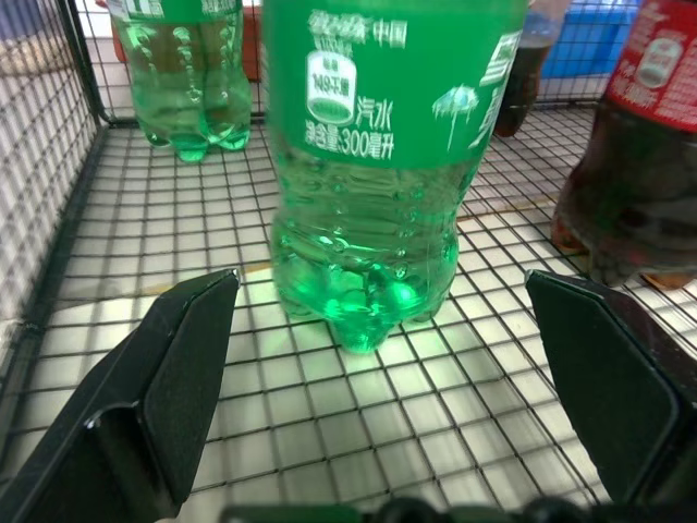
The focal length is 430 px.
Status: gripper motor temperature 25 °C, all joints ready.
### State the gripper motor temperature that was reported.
25 °C

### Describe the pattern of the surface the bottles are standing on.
A grid of thin dark wires

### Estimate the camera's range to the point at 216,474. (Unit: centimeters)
11.1cm

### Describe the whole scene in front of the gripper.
Several plastic drink bottles stand on a dark wire mesh shelf with mesh sides. A green bottle is in the middle between two black gripper fingers, with another green one behind it to the left and bottles of dark liquid to the right. A pale surface shows through the mesh below.

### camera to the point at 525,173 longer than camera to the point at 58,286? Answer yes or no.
yes

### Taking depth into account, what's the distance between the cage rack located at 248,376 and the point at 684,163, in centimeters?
15.6cm

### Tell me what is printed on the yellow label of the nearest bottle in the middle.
The label is green, not yellow; it has white Chinese text, including 300毫升.

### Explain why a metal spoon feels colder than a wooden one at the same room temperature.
Metal conducts heat away from your hand faster than wood does.

